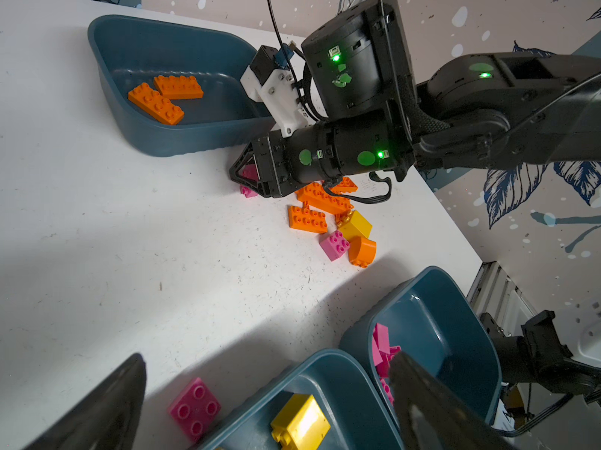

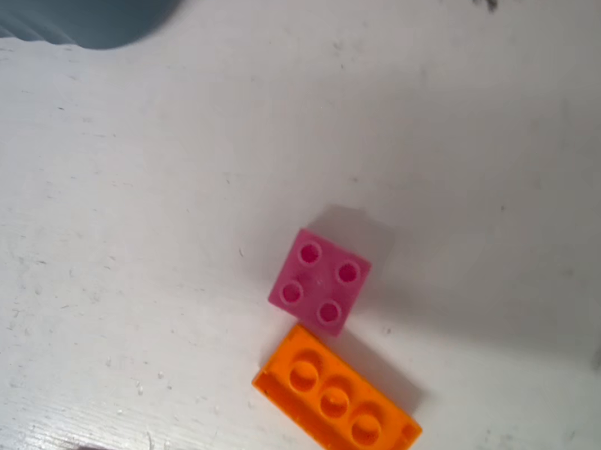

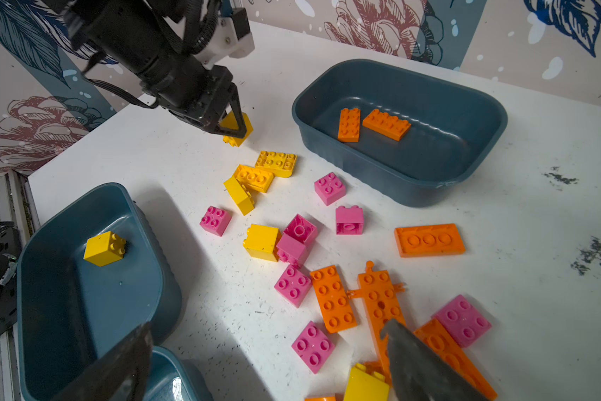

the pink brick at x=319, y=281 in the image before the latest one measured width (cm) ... 3
